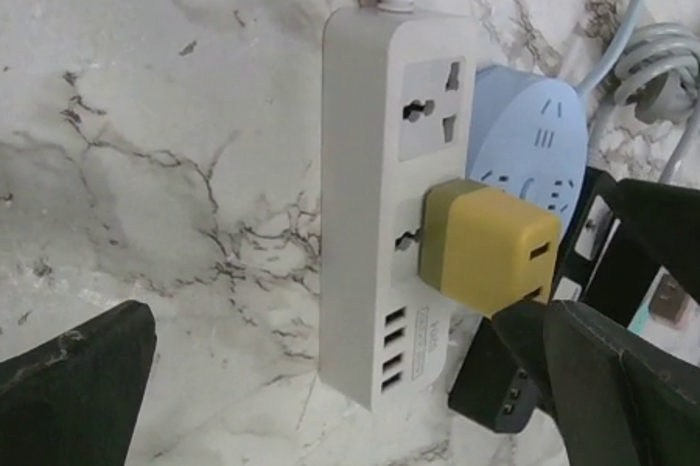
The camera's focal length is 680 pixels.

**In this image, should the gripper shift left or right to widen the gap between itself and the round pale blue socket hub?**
left

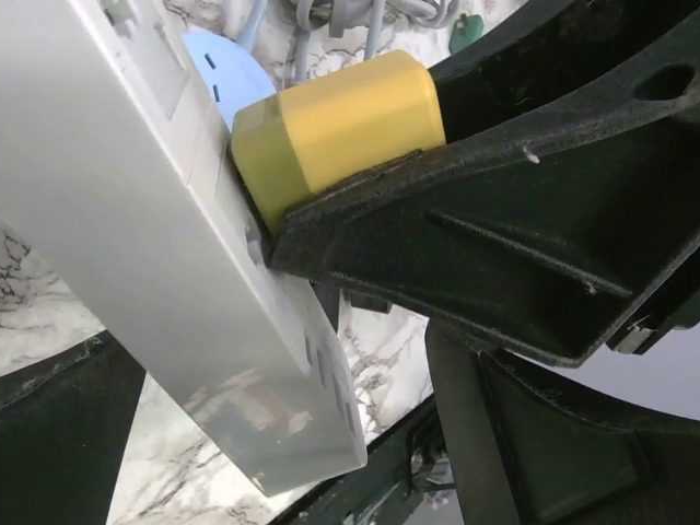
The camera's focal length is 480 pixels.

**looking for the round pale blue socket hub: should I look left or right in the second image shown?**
left

